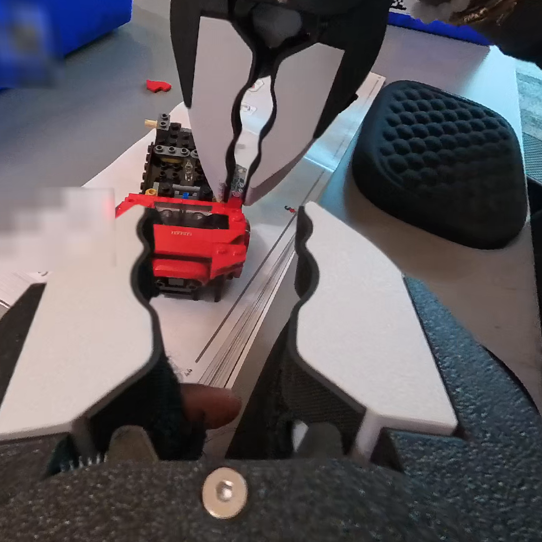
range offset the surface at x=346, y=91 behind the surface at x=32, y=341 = 9.5 cm
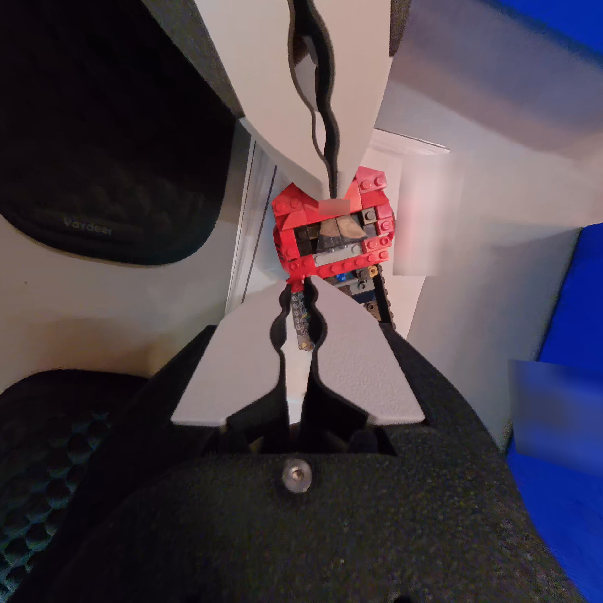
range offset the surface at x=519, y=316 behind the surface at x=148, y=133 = 5.7 cm
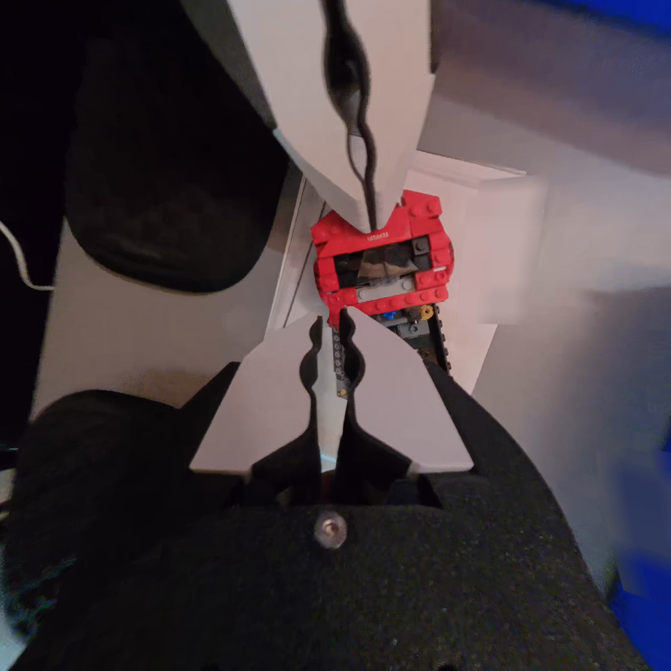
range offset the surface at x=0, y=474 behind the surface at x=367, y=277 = 7.0 cm
